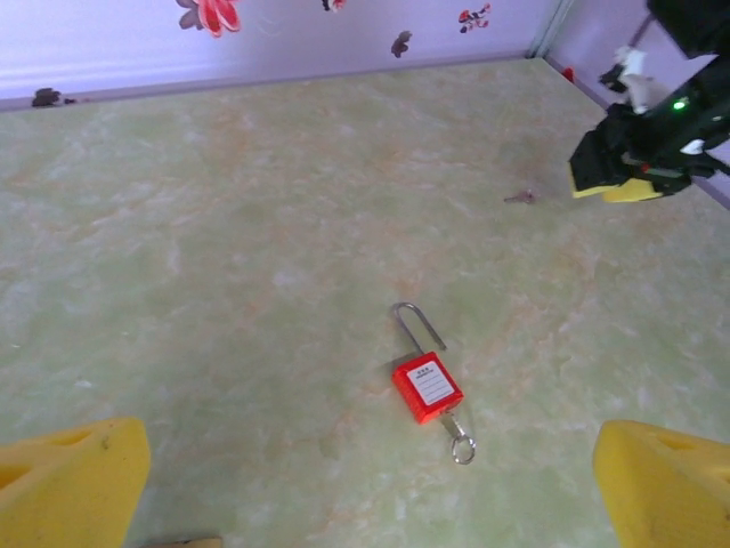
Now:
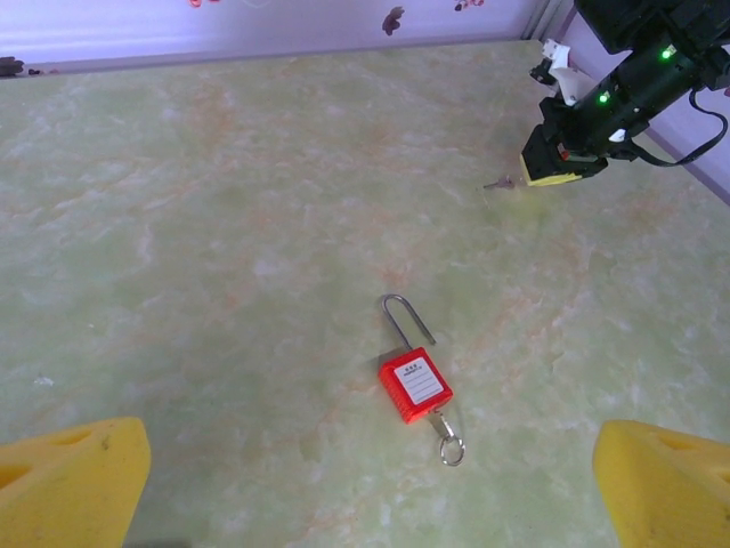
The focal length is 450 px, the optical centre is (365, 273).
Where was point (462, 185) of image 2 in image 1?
[470, 198]
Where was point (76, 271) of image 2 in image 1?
[111, 283]
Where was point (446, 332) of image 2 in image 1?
[456, 338]
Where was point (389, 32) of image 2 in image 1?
[398, 55]
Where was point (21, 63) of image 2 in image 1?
[57, 93]
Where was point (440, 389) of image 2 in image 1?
[451, 391]
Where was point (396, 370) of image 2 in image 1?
[409, 373]
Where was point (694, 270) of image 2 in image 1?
[699, 277]
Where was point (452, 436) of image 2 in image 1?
[463, 436]
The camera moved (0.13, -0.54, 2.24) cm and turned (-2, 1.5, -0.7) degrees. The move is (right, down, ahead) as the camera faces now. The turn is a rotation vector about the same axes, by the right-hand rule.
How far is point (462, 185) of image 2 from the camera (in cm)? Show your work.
Match in image 1: (470, 198)
Lens distortion: small
With the camera's turn undone = (470, 198) rotated by (2, -1.5, 0.7) degrees = (459, 183)
Parallax in x = 459 − 462 = -3 px, too small to triangulate
Depth by eye ≈ 51.0 cm
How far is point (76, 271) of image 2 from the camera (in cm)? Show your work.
Match in image 1: (111, 283)
Lens distortion: small
With the camera's turn undone = (111, 283) rotated by (2, -1.5, 0.7) degrees = (95, 264)
Parallax in x = 95 − 76 = 19 px
Pixels from centre = 95 − 365 = -270 px
Depth = (focal length × move right − pixels from centre × move ahead) ÷ parallax = (450 × 0.13 − (-270) × 2.24) ÷ 19 = (58.5 − (-604.8)) ÷ 19 = 663.3 ÷ 19 = 34.9 cm
